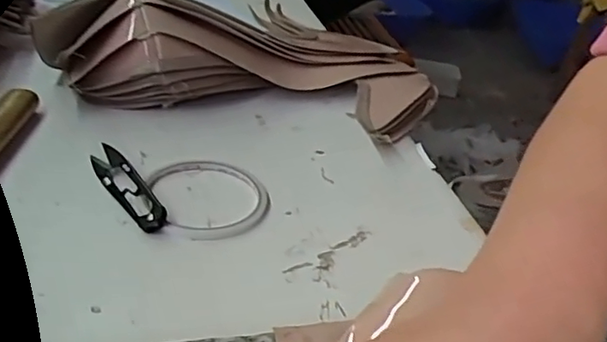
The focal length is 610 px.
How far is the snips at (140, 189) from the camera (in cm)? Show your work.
Endpoints: (93, 155), (158, 230)
Physical size ≈ 6.5 cm
Apparent size = √((158 − 93)² + (230 − 155)²) = 99 px
Distance = focal length × physical size / apparent size = 610 × 6.5 / 99 = 40.1 cm
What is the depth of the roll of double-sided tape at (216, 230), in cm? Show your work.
Endpoints: (152, 190), (262, 183)
Physical size ≈ 7.4 cm
Apparent size = √((262 − 152)² + (190 − 183)²) = 110 px
Distance = focal length × physical size / apparent size = 610 × 7.4 / 110 = 41.0 cm
